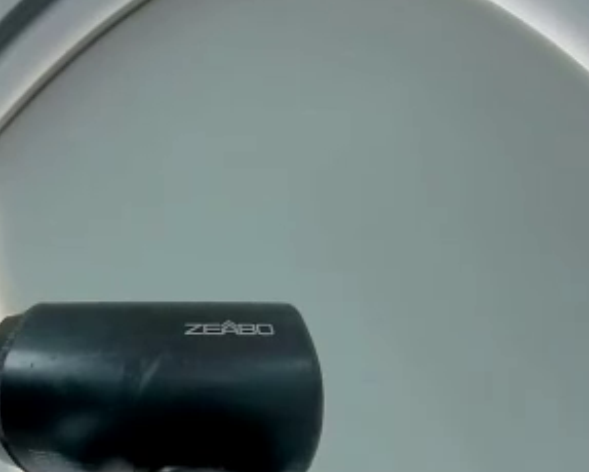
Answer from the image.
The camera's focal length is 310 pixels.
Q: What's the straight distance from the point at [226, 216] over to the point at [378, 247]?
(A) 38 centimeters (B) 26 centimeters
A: B
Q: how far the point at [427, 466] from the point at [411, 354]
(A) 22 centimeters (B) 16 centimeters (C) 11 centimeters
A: B
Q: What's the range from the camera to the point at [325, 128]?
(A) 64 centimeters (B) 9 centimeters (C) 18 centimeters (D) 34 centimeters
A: A
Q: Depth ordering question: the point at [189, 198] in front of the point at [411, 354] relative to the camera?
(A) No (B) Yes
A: A
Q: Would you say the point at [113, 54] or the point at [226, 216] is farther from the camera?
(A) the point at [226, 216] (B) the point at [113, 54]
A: B
